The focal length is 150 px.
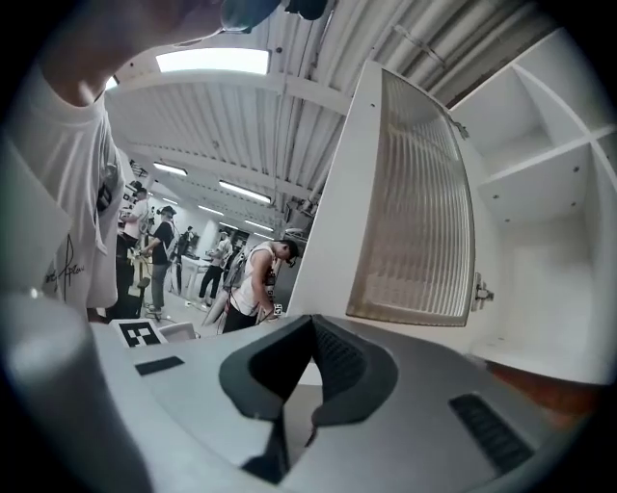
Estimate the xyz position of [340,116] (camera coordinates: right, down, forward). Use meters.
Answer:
(0.304, -1.377, 1.245)

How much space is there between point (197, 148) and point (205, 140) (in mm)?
496

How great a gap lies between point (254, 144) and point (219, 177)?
4.648 feet

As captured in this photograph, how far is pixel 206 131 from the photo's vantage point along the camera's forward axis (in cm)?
169.1

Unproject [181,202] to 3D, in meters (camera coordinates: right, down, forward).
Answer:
(-3.676, -1.209, 3.210)

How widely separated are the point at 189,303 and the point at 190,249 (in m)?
1.43

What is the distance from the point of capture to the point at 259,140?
1.81 m

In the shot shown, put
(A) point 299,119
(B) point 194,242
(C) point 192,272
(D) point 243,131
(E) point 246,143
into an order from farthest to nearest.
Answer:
(B) point 194,242 > (C) point 192,272 > (E) point 246,143 > (D) point 243,131 > (A) point 299,119

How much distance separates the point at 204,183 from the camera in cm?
309.7

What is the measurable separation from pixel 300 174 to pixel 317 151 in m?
0.70

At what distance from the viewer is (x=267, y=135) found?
1.70m

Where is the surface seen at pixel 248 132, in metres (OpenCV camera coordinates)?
(-0.915, -1.621, 1.677)

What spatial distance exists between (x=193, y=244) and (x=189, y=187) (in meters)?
1.61

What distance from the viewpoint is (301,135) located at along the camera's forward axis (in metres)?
1.62

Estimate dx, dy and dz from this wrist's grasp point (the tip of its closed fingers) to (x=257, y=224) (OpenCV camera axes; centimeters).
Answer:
(-142.8, -60.0, 358.3)

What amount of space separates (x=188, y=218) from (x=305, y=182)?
328.2cm

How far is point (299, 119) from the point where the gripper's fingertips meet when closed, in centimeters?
201.7

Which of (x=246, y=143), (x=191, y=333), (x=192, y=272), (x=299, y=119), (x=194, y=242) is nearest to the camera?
(x=191, y=333)

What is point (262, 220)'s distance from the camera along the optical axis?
3.75 meters

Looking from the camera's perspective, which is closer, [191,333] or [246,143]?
[191,333]

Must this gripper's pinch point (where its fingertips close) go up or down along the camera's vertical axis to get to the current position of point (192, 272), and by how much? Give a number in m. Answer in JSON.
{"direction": "down", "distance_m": 0.551}

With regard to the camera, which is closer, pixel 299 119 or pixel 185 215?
pixel 299 119

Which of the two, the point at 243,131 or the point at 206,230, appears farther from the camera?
the point at 206,230

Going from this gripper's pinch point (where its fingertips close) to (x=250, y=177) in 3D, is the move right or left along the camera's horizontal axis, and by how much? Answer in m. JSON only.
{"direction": "left", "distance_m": 1.247}

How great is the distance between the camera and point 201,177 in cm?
285.4

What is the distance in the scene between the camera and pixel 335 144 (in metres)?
1.64

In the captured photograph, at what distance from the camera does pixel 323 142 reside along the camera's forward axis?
166.4cm
